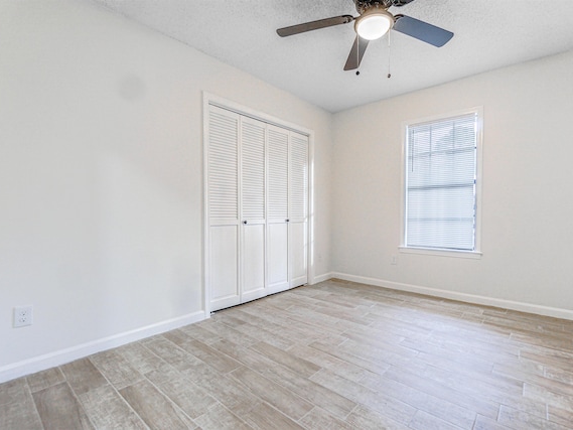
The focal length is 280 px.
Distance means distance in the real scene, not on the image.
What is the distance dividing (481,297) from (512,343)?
1068 millimetres

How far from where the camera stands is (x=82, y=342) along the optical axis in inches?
86.6

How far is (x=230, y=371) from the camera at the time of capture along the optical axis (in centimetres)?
198

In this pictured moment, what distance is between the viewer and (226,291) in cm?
322

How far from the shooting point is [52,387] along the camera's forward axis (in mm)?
1836

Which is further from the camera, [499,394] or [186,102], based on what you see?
[186,102]

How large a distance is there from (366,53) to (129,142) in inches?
95.1

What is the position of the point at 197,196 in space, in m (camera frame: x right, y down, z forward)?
(-0.89, -0.19, 2.89)

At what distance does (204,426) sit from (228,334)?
3.61ft

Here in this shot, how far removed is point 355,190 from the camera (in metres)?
4.36

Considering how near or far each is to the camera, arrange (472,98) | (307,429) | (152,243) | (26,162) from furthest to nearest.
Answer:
(472,98) → (152,243) → (26,162) → (307,429)

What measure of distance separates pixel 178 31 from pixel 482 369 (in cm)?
370

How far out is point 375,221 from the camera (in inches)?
163

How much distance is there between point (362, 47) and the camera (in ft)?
8.03

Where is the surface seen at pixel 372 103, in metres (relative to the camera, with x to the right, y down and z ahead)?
(1.30, -1.68, 4.15)

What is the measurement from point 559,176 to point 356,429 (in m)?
3.17

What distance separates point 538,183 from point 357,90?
2355 millimetres

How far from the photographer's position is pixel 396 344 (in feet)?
7.54

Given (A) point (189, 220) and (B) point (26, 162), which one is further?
(A) point (189, 220)

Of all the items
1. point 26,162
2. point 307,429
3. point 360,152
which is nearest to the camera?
point 307,429

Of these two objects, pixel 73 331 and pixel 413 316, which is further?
pixel 413 316

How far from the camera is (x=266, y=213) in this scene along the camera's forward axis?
12.0 ft

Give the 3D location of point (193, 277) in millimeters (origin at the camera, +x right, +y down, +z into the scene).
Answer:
(-929, 630, 2874)
